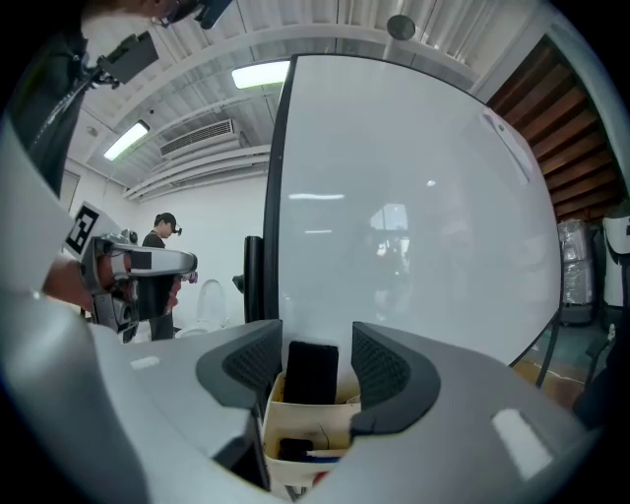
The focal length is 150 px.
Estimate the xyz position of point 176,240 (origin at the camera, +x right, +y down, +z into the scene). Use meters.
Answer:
(-2.558, -0.136, 2.164)

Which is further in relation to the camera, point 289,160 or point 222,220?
point 222,220

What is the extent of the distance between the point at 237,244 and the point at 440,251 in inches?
96.64

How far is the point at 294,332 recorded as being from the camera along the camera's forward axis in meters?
0.16

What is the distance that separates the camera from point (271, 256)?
172mm

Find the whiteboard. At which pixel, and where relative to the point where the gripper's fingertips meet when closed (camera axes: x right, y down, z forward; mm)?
(414, 196), offset (155, -129, 81)

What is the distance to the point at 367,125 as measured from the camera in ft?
0.67

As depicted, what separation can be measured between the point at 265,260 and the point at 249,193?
2.54m

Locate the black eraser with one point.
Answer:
(311, 372)

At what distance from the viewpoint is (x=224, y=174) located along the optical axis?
7.329 feet

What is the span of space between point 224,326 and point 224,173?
8.118ft

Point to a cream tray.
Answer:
(307, 418)

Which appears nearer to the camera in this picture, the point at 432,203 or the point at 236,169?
the point at 432,203

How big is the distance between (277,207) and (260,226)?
221.9 cm

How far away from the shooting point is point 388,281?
17.2cm

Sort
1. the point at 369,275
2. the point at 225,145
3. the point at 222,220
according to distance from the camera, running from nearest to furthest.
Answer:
the point at 369,275, the point at 225,145, the point at 222,220

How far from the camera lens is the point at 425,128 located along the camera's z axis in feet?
0.68

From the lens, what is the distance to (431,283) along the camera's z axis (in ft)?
0.56

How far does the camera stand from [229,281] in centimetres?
210.4

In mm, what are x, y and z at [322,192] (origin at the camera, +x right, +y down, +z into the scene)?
(10, -73, 188)
